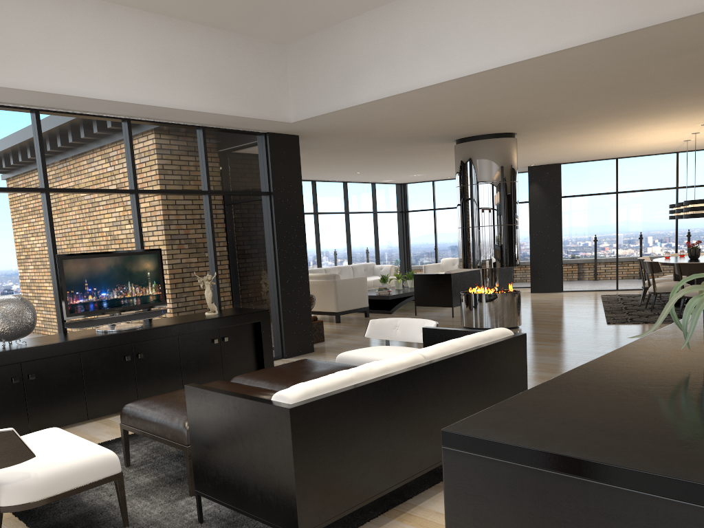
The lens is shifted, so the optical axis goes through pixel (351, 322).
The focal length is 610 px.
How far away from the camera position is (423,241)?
15422 millimetres

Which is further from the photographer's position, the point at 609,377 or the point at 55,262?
the point at 55,262

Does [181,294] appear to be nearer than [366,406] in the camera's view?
No

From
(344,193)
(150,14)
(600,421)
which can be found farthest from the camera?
(344,193)

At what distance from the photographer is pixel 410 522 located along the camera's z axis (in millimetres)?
3044

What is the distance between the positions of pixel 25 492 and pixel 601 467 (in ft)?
9.05

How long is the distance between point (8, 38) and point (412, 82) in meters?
3.30

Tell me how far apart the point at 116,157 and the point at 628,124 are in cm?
656

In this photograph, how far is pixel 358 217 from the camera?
14.3 meters

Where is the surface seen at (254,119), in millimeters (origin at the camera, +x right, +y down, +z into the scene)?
(-1039, -2144, 6436)

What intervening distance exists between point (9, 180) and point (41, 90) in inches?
36.1

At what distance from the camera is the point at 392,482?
3.01 metres

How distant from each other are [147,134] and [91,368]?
99.4 inches

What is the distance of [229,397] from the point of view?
279 centimetres

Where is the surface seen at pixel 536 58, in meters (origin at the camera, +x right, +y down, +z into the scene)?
(1.45, -2.07, 4.78)

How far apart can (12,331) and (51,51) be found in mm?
2262

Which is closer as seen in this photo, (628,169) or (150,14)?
(150,14)

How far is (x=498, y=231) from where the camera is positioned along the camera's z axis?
335 inches

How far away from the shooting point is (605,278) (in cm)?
1288

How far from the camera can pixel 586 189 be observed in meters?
12.8

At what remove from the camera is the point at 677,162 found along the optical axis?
12.0 m

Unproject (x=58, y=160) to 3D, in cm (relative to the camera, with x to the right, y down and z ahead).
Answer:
(-270, -148, 557)

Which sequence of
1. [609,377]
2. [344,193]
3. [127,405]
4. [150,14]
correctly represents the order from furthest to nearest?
[344,193]
[150,14]
[127,405]
[609,377]
